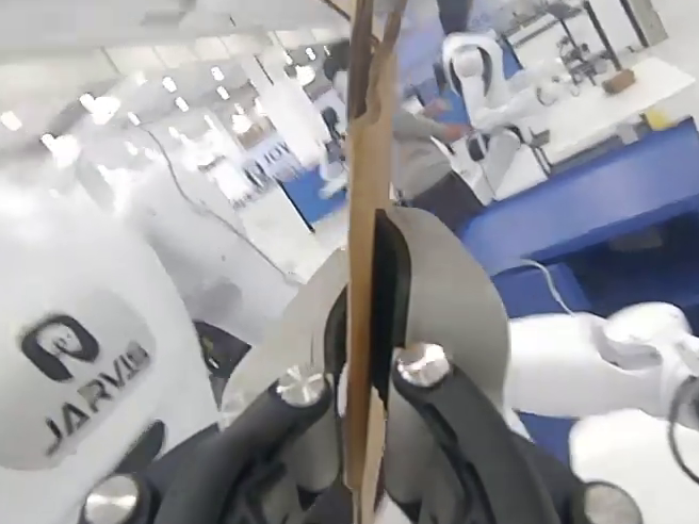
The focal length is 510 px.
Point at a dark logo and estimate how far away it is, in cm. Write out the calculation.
Pixel: (60, 336)
Endpoints: (38, 368), (82, 325)
Size in the image = √((82 - 38)² + (368 - 325)²) = 62 px
Real size ≈ 2.8 cm
Depth = focal length × real size / size in the image = 510 × 2.8 / 62 = 23.0 cm
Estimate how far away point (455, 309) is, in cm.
10.1
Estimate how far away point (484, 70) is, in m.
2.436
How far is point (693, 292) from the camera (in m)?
1.108
